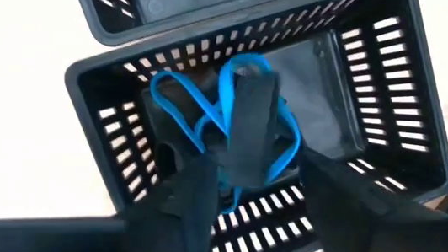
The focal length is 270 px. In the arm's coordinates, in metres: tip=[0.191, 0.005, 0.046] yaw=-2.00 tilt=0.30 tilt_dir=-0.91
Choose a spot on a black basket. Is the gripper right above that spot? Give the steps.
Black basket: at (344, 28)
Spot straight below the gripper: (259, 157)
Error right in the picture ~ 0.063 m
Error up in the picture ~ 0.065 m
Picture right, in the arm's axes = (cos(yaw), sin(yaw)) = (cos(-2.00), sin(-2.00)) = (-0.416, -0.909)
Picture up, in the arm's axes = (-sin(yaw), cos(yaw)) = (0.909, -0.416)
Move = error right * picture right + error up * picture up = 0.063 * (-0.416, -0.909) + 0.065 * (0.909, -0.416) = (0.033, -0.084) m
Goal = tip + move = (0.191, 0.005) + (0.033, -0.084) = (0.224, -0.079) m
Length of the move = sqrt(0.033**2 + (-0.084)**2) = 0.090 m
Lined up (within 0.02 m)? 0.090 >= 0.02, so no
